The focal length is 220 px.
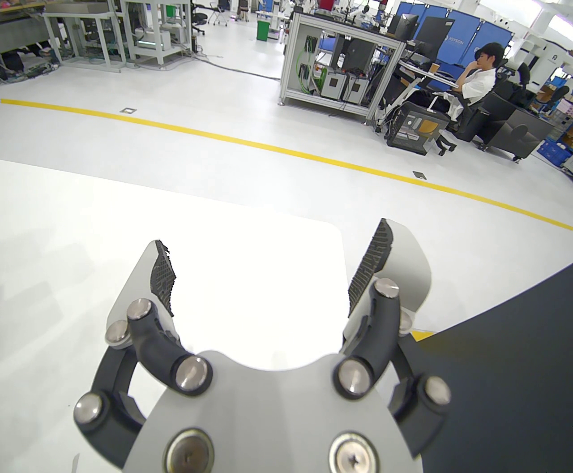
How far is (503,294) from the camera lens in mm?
1263

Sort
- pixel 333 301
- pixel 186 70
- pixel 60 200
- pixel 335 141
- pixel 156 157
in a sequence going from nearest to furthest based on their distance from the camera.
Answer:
1. pixel 333 301
2. pixel 60 200
3. pixel 156 157
4. pixel 335 141
5. pixel 186 70

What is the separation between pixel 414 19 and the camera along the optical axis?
2328 mm

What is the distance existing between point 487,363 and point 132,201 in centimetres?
98.0

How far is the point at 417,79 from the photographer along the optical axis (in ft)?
7.033

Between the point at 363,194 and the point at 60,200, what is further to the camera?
the point at 363,194

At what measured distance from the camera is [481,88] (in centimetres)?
194.4

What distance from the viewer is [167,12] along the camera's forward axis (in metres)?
3.323

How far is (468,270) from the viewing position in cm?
134.5

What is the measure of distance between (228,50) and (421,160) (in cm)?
430.6

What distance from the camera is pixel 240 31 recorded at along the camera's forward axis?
19.463 feet

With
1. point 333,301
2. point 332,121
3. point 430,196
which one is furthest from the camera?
point 332,121

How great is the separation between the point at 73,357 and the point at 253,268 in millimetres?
244

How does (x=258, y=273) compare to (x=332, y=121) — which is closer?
(x=258, y=273)

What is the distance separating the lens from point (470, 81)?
196.5cm

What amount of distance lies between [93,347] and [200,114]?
94.65 inches

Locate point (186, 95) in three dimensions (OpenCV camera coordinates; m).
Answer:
(-1.065, -1.613, 2.459)

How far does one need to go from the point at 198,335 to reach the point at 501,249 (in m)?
2.229

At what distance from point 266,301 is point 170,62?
14.235 feet

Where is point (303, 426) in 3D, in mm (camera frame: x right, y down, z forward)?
(6, 46, 50)

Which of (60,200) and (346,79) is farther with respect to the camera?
(346,79)

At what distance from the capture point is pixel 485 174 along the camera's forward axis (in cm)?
237.0

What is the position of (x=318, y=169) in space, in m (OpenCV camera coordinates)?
(0.342, -0.529, 1.808)
